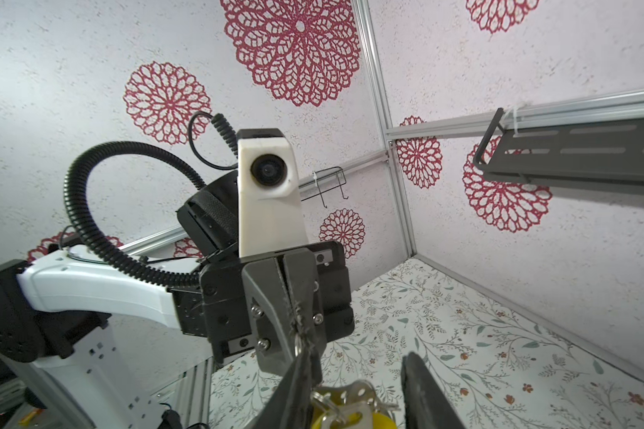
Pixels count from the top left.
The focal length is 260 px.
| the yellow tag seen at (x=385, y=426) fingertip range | 0.040 m |
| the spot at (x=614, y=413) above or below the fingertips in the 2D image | below |
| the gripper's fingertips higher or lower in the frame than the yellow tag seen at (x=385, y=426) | higher |
